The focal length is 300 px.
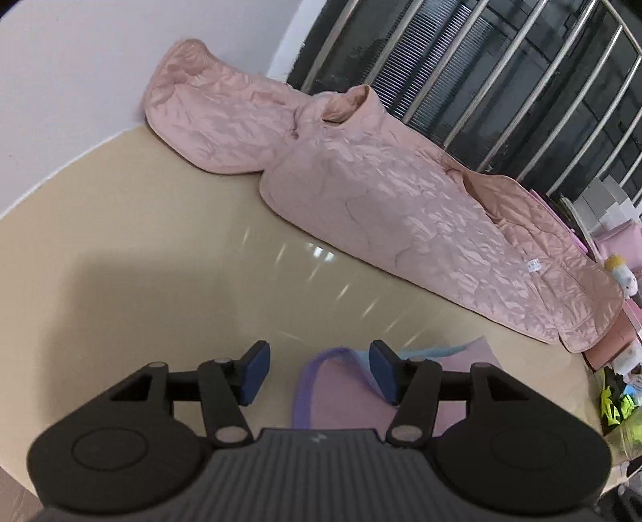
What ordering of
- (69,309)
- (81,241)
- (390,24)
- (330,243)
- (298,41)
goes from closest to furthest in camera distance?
1. (69,309)
2. (81,241)
3. (330,243)
4. (390,24)
5. (298,41)

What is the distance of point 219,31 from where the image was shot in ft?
1.108

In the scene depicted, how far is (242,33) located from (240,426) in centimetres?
61.0

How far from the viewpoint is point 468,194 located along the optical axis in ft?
2.192

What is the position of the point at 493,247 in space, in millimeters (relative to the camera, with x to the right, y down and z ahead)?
(323, -48, 493)

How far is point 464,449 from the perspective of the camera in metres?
0.051

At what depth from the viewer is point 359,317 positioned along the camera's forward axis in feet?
0.755

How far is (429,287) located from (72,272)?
0.310m

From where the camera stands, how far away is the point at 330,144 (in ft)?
1.467

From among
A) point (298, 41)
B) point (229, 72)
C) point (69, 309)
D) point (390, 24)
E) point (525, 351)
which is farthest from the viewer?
point (298, 41)

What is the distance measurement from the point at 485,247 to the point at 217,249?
1.469ft

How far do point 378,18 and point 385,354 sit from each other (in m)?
0.834

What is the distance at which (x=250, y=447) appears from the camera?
0.181ft

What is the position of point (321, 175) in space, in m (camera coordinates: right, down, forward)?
(0.002, -0.116, 0.341)

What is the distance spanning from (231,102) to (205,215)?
278mm

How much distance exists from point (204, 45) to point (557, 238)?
825 mm

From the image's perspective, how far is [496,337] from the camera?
0.303 meters

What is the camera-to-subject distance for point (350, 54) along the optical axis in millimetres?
637

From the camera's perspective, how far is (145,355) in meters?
0.141

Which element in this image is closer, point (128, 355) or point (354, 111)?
point (128, 355)

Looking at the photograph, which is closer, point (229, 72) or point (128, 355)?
point (128, 355)

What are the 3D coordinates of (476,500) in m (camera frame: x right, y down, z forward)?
(0.028, 0.041, 0.037)

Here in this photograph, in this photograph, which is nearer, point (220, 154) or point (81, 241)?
point (81, 241)
